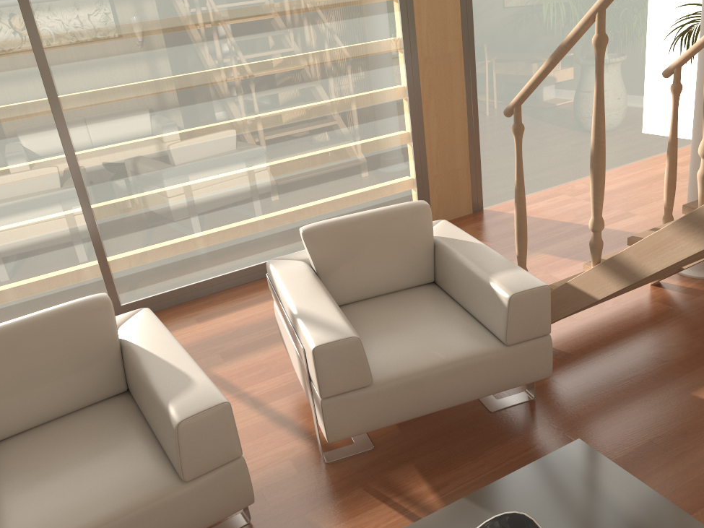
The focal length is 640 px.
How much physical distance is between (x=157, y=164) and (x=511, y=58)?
102 inches

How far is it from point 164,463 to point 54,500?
310mm

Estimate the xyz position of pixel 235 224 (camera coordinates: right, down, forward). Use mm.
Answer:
(-725, -241, 3966)

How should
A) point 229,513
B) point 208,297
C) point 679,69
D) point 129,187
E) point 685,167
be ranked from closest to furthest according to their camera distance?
point 229,513 < point 679,69 < point 129,187 < point 208,297 < point 685,167

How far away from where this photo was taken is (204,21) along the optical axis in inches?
139

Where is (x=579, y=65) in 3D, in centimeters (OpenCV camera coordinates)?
(172, -150, 486)

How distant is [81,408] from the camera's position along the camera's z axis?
7.37 ft

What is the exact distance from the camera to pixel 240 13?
3615 mm

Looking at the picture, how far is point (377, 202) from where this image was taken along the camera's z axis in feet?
14.4

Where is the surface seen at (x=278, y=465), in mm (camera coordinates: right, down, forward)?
(-280, 767, 2435)

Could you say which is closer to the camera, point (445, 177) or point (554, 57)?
point (554, 57)

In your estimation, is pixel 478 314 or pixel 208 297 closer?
pixel 478 314

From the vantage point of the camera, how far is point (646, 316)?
3.09 meters

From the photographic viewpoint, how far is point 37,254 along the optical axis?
3.52m

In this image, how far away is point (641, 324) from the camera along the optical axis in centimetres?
303

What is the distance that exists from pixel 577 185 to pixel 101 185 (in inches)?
138

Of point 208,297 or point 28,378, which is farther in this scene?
point 208,297

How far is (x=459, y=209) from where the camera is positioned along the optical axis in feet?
15.5

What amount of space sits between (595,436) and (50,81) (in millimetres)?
3048

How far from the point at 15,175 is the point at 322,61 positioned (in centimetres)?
185

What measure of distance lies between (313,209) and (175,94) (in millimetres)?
1119

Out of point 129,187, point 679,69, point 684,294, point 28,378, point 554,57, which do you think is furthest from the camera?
point 129,187

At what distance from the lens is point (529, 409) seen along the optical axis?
8.37ft
